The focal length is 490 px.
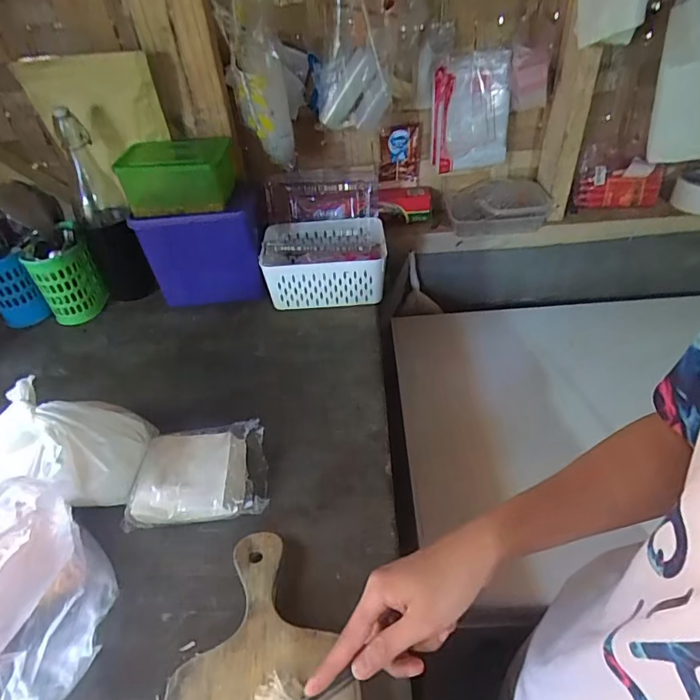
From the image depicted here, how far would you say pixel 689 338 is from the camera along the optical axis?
934 mm

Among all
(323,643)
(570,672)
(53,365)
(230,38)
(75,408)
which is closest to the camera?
(570,672)

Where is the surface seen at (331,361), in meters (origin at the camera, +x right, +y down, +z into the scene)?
(-0.027, 0.018, 0.720)

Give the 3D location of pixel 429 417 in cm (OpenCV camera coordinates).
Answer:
(16.1, 13.8, 99.2)

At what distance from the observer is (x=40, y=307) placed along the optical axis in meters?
0.830

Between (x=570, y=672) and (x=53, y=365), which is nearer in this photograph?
(x=570, y=672)

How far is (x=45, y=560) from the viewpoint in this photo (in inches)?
15.26

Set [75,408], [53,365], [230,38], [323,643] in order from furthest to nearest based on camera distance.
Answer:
[53,365], [230,38], [75,408], [323,643]

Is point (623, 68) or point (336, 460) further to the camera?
point (623, 68)

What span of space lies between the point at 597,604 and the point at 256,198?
2.403ft

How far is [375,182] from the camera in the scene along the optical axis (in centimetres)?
89.3

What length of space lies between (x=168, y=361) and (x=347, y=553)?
0.406 metres

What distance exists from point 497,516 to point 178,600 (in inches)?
12.53

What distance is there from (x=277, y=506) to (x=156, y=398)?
244 mm

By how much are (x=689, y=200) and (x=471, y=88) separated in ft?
1.513

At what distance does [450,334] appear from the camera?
95.5 centimetres

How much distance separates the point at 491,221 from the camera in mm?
843

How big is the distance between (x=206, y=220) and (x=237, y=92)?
22.2 cm

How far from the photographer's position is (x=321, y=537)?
0.515 metres

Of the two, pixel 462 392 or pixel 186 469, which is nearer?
pixel 186 469

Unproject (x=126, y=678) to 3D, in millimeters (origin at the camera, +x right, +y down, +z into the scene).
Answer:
(-195, 285, 422)

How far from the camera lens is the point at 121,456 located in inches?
21.52

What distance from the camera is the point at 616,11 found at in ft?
1.824
